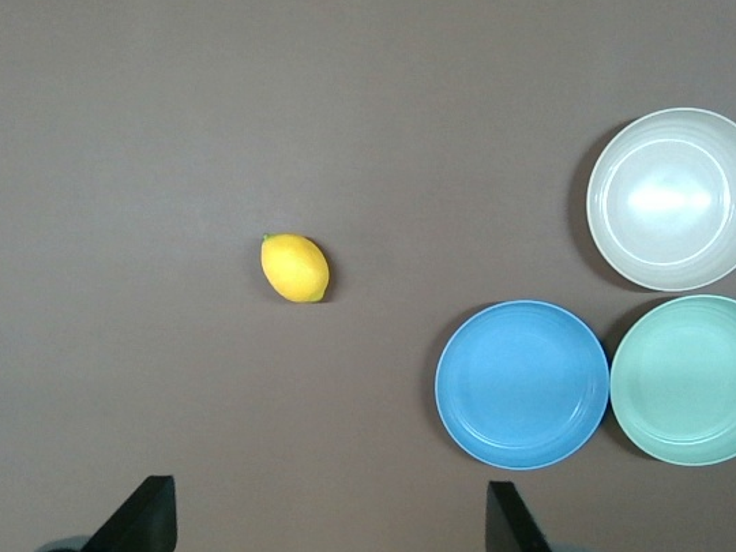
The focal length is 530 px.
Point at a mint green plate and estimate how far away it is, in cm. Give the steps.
Location: (698, 378)
Endpoints: (700, 296), (700, 465)
Size in pixels = 465 − 296 = 169 px
Actual size ≈ 19.6 cm
Distance from the camera = focal length × actual size / size in pixels = 530 × 19.6 / 169 = 61.5 cm
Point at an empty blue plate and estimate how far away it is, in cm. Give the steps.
Location: (524, 385)
Endpoints: (435, 385), (608, 385)
Size in pixels = 608 − 435 = 173 px
Actual size ≈ 19.8 cm
Distance from the camera = focal length × actual size / size in pixels = 530 × 19.8 / 173 = 60.7 cm
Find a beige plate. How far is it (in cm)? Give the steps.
Location: (678, 199)
Endpoints: (678, 111), (678, 290)
Size in pixels = 290 − 111 = 179 px
Actual size ≈ 19.5 cm
Distance from the camera = focal length × actual size / size in pixels = 530 × 19.5 / 179 = 57.7 cm
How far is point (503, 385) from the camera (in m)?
0.620
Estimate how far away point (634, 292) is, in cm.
60.7
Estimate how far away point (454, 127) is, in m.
0.598
